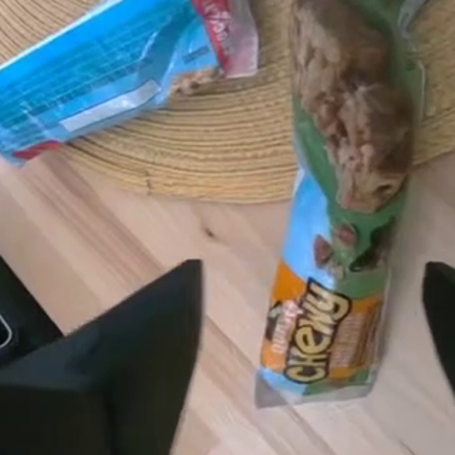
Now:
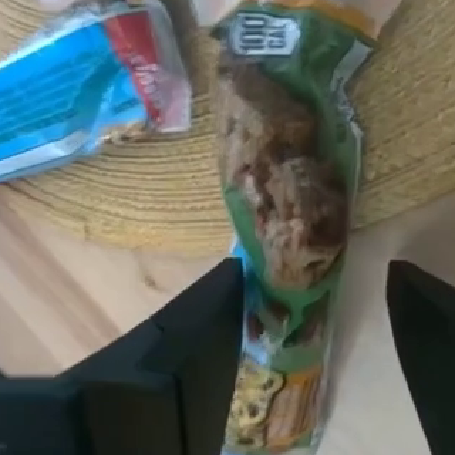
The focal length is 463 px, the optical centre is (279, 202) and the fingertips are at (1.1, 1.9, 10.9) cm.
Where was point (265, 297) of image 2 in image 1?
[333, 221]
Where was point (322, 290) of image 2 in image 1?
[387, 216]
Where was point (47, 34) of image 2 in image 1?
out of view
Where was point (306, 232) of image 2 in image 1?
[376, 157]
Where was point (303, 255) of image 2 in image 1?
[373, 179]
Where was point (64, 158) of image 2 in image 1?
[133, 111]
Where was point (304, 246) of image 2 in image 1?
[374, 171]
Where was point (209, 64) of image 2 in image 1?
[275, 15]
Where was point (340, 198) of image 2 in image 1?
[407, 125]
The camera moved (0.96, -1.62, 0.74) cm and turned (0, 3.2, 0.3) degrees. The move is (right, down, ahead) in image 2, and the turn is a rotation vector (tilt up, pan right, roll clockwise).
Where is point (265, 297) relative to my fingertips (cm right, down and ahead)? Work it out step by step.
Match in image 1: (333, 221)
Lens distortion: small
With the camera's turn undone = (333, 221) rotated by (0, -3.2, -0.3) degrees = (307, 221)
Parallax in y = 221 - 297 = -76 px
Pixels from centre = 221 - 202 = 19 px
Depth = (focal length * move down - pixels from centre * move ahead) / parallax = (463 * (-1.62) - 19 * 0.74) / (-76) = (-750.06 - 14.06) / (-76) = -764.12 / (-76) = 10.1 cm
Right of the camera = (x - centre x) * depth / focal length = (265 - 279) * 10.1 / 463 = -0.3 cm
Down from the camera = (y - centre y) * depth / focal length = (297 - 202) * 10.1 / 463 = 2.1 cm
Offset = (right, down, depth) - fingertips = (-0.3, 2.1, 10.1) - (1.1, 1.9, 10.9) = (-1.4, 0.2, -0.8) cm
Between the fingers? yes
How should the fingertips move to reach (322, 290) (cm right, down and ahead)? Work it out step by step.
Match in image 1: (387, 216)
Lens distortion: small
With the camera's turn undone = (387, 216) rotated by (0, -3.2, -0.3) degrees = (360, 215)
Parallax in y = 215 - 290 = -75 px
Pixels from centre = 215 - 202 = 13 px
Depth = (focal length * move down - pixels from centre * move ahead) / parallax = (463 * (-1.62) - 13 * 0.74) / (-75) = (-750.06 - 9.62) / (-75) = -759.68 / (-75) = 10.1 cm
Right of the camera = (x - centre x) * depth / focal length = (322 - 279) * 10.1 / 463 = 0.9 cm
Down from the camera = (y - centre y) * depth / focal length = (290 - 202) * 10.1 / 463 = 1.9 cm
Offset = (right, down, depth) - fingertips = (0.9, 1.9, 10.1) - (1.1, 1.9, 10.9) = (-0.2, 0.0, -0.8) cm
Between the fingers? yes
